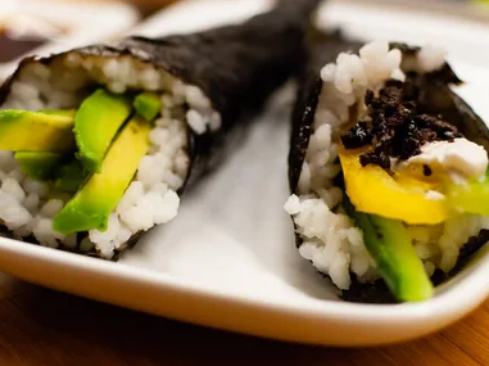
Input: How far into the scene is the sushi hand roll at pixel [121, 129], counting from the camera? I need it in millimeters. Roughly is fine. Answer in a sentence.
Output: From the viewpoint of this photo, the sushi hand roll at pixel [121, 129] is 319 millimetres away.
Input: Measure the straight-line distance from the sushi hand roll at pixel [121, 129] to the white square plate at pixel [249, 198]. I need it in millimeters. Roughly is fine. Answer in a sentence.
Output: A string stretched from the sushi hand roll at pixel [121, 129] to the white square plate at pixel [249, 198] would measure 40 millimetres.
Input: distance from camera to the white square plate at pixel [249, 198]? I need it in millimeters. Roughly is fine. Answer in a sentence.
Output: Measured from the camera, the white square plate at pixel [249, 198] is 334 millimetres away.
Input: Please tell me the depth of the avocado slice at pixel [105, 181] as seen from the camera. I need it in millimeters. Roughly is fine. Answer in a sentence.
Output: The estimated depth of the avocado slice at pixel [105, 181] from the camera is 300 millimetres.
Input: depth of the surface at [367, 67]
I need it in millimeters. Roughly is fine. Answer in a sentence.
Output: In camera coordinates, the surface at [367, 67] has a depth of 310 millimetres.
